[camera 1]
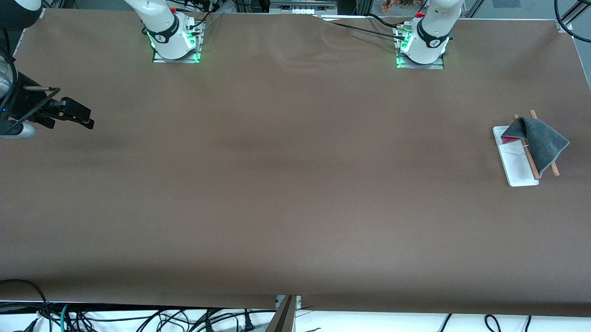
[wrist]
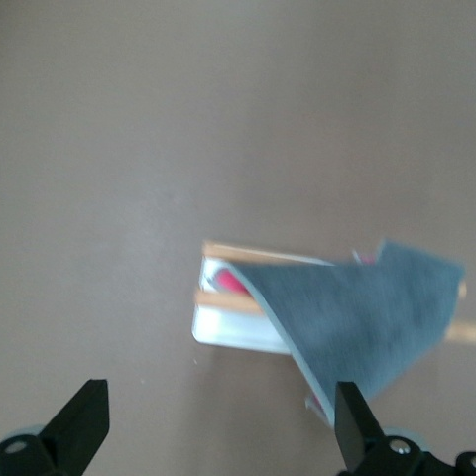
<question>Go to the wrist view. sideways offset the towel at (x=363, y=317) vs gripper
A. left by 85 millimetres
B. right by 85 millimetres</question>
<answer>B</answer>
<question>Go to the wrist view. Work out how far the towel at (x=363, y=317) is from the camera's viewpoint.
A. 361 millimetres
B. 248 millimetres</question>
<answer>B</answer>
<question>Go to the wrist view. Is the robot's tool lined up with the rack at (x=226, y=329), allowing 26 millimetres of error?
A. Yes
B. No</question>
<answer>B</answer>
